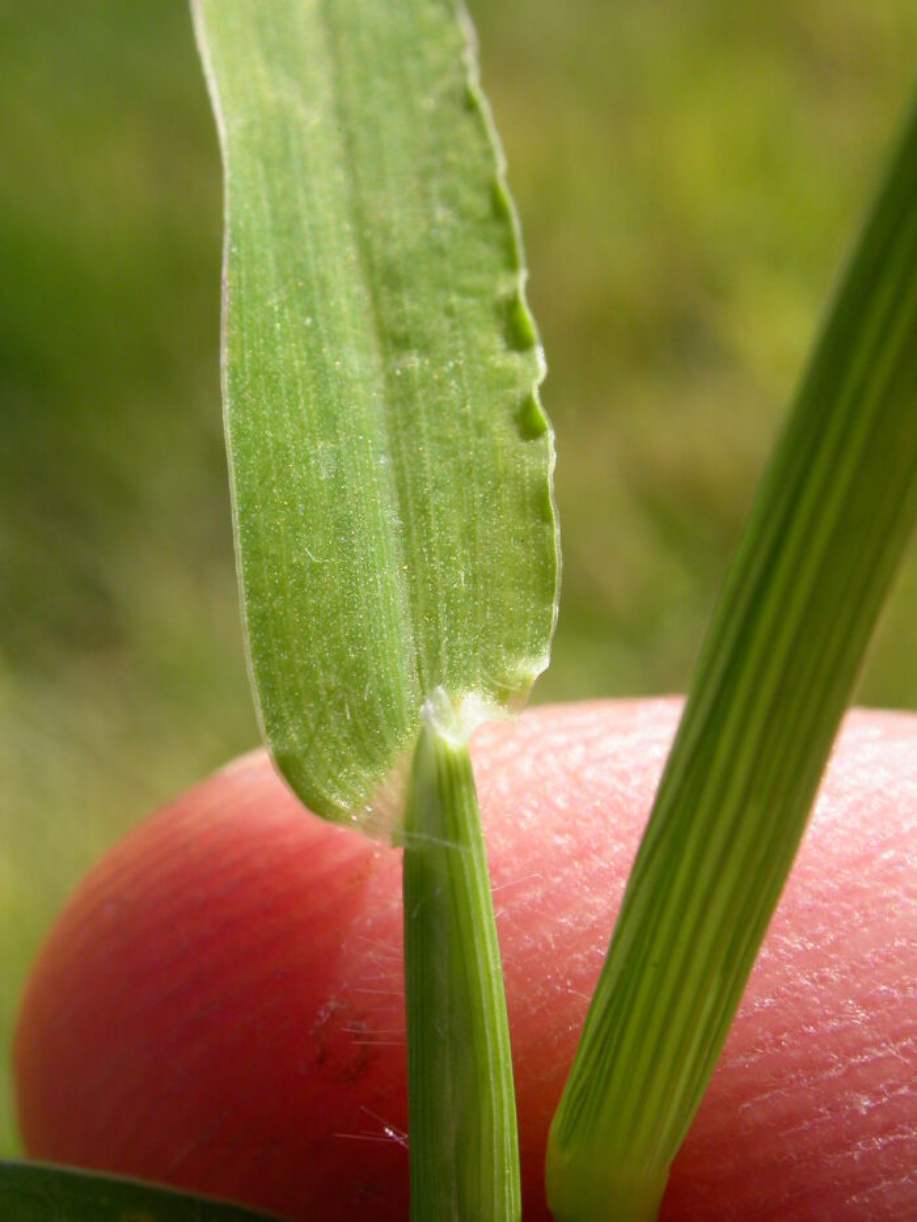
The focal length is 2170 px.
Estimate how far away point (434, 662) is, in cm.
5.7
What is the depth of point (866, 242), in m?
0.05
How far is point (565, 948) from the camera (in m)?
0.07
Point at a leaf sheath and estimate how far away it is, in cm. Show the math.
Position in the image: (455, 997)
Endpoints: (439, 702), (467, 1217)
Span in pixels = sqrt((467 - 439)^2 + (1217 - 702)^2) = 516 px
True span: about 1.3 cm
Distance = focal length * true span / span in pixels = 2170 * 1.3 / 516 = 5.5 cm
